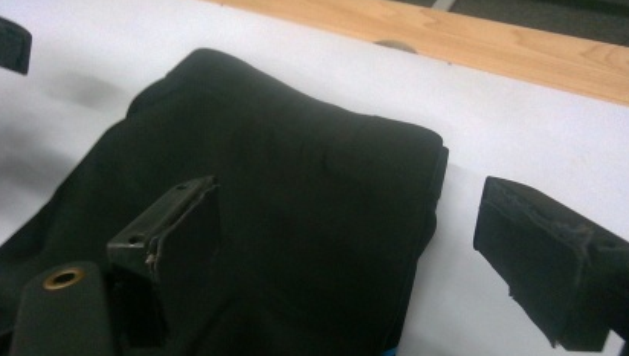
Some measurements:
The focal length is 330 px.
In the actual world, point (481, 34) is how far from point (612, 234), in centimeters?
26.0
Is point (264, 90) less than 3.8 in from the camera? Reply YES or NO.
NO.
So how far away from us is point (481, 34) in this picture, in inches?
10.8
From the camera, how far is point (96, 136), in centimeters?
20.7
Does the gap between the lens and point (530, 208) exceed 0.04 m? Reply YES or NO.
YES.
